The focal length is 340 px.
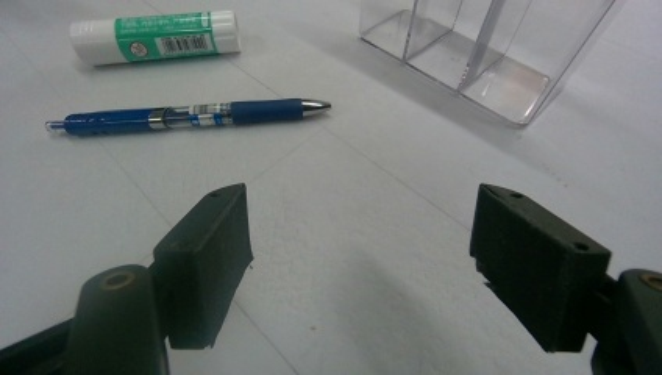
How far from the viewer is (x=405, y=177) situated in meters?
0.18

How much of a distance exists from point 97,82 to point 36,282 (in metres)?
0.13

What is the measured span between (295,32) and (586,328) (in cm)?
24.5

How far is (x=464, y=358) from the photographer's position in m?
0.13

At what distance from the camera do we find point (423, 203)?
0.17 meters

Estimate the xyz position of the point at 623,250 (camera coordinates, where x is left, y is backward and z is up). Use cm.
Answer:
(-13.5, -15.5, -2.9)

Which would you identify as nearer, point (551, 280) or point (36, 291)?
point (551, 280)

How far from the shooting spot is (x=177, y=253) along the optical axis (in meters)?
0.06

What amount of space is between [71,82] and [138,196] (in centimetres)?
11.2

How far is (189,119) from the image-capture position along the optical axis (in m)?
0.18

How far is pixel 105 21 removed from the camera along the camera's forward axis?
21.1 cm

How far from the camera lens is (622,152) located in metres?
0.19

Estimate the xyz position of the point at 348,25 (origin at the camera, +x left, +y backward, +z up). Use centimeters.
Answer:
(-1.4, -25.8, 12.3)

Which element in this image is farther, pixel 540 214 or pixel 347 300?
pixel 347 300

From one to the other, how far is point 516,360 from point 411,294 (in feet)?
0.14

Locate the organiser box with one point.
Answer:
(484, 53)

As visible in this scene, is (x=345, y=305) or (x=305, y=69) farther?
(x=305, y=69)

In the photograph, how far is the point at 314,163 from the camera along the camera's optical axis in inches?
7.08
